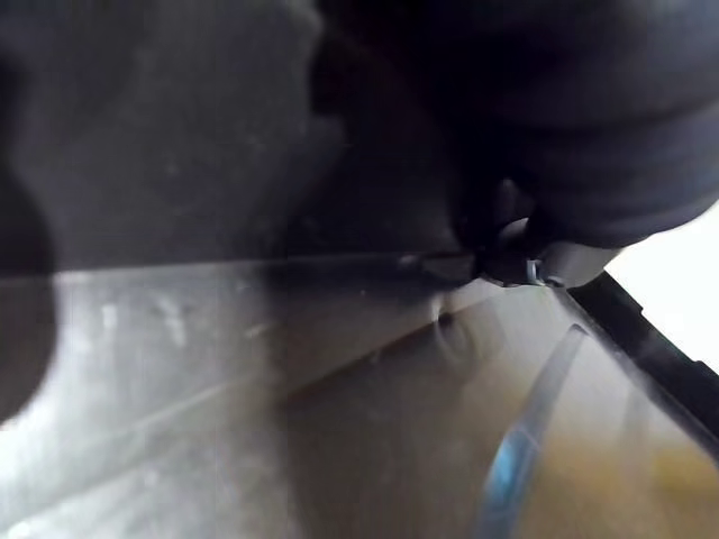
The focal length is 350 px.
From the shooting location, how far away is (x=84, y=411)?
63mm

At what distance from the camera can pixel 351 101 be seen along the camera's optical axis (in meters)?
0.063

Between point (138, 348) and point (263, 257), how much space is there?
3.6 centimetres

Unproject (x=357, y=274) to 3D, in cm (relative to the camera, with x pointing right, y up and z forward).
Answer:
(-0.3, 0.4, 9.8)

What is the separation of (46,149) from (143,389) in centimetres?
4.9

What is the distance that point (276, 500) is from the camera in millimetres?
87

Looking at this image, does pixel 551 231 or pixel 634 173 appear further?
pixel 551 231

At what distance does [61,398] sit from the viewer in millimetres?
61

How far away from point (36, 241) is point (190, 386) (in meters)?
0.042

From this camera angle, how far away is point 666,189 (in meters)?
0.062

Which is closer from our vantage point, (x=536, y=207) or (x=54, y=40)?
(x=54, y=40)

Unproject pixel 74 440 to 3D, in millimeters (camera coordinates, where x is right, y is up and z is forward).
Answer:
(-50, -26, 60)

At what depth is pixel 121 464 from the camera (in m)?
0.063

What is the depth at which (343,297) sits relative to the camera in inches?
3.87

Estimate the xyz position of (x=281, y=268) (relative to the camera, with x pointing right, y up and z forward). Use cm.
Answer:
(-2.4, 0.6, 9.7)

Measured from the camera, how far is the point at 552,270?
0.296 feet

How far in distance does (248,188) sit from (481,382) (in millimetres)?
103

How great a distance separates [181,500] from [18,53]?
3.44 inches

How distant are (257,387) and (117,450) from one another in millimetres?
39

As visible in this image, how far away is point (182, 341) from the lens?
0.090m

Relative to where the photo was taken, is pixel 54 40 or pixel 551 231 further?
pixel 551 231
